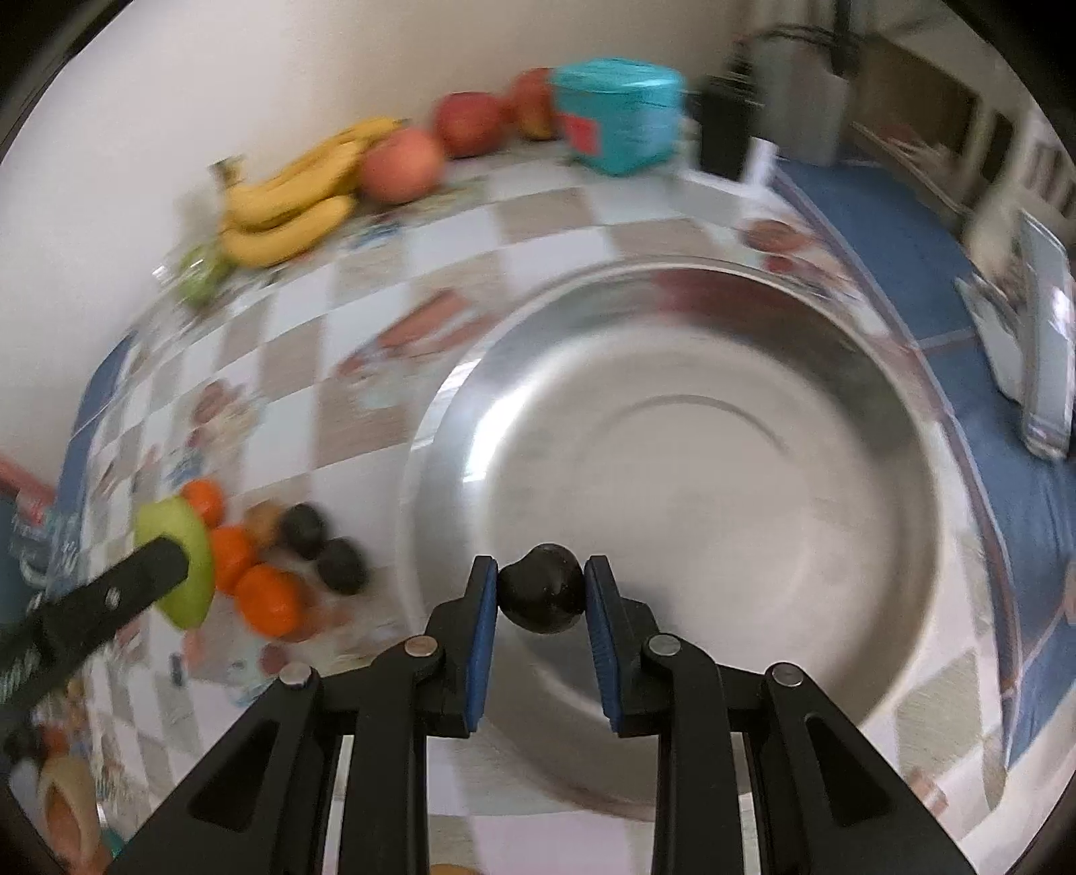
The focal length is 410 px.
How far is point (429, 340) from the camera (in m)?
0.225
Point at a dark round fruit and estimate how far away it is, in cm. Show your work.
Location: (539, 590)
Edges: (506, 616), (581, 569)
Size in pixels = √((581 − 506)² + (616 − 569)²) = 89 px
Real size ≈ 2.6 cm
Distance = focal length × real size ÷ size in pixels = 410 × 2.6 ÷ 89 = 12.0 cm
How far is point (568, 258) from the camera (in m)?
0.228
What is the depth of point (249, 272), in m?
0.329
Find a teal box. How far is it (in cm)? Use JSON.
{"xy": [629, 120], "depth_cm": 21.0}
